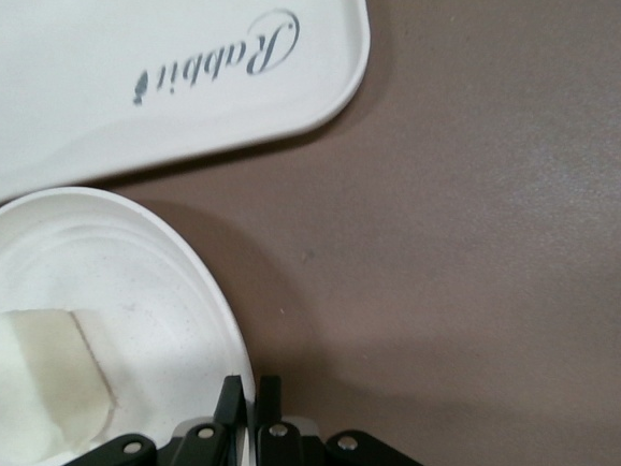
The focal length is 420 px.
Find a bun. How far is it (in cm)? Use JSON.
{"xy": [35, 388], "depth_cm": 17.6}
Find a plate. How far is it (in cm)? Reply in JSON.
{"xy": [117, 259], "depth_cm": 19.0}
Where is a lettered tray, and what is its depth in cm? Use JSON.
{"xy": [96, 86], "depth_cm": 21.2}
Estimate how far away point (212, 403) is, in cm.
17.1
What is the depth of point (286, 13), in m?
0.18
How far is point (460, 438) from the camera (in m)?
0.15
